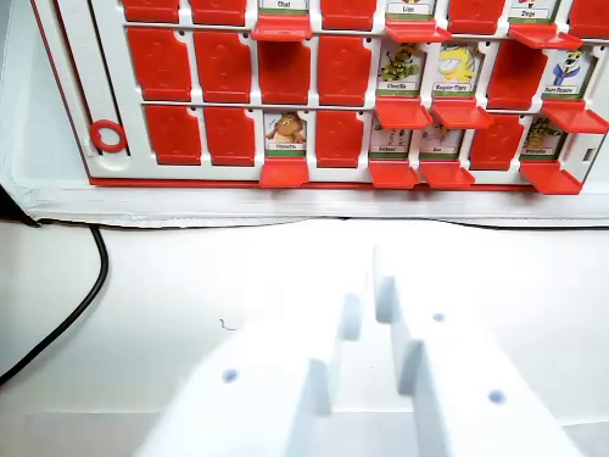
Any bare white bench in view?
yep
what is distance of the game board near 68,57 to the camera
The game board near 68,57 appears at a camera distance of 221 millimeters.
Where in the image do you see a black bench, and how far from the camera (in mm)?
This photo doesn't show any black bench.
